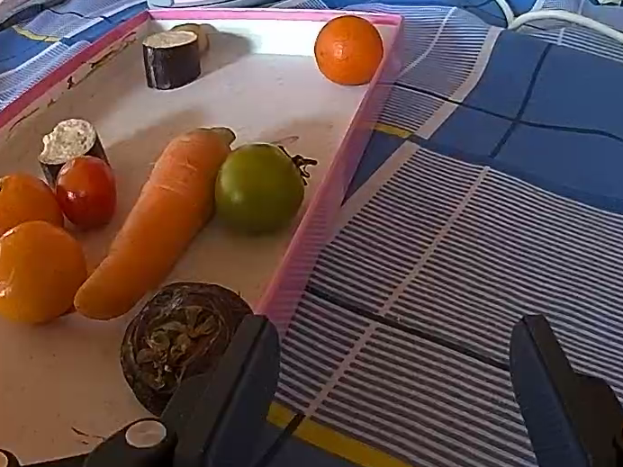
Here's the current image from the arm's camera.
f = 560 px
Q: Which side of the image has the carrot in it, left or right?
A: Left.
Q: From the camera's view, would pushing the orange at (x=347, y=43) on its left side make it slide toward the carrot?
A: No.
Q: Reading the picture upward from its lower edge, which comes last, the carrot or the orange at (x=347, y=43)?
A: The orange.
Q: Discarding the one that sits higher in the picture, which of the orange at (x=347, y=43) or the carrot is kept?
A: The carrot.
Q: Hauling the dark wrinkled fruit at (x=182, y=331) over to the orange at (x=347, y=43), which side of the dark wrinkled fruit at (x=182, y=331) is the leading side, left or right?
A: Right.
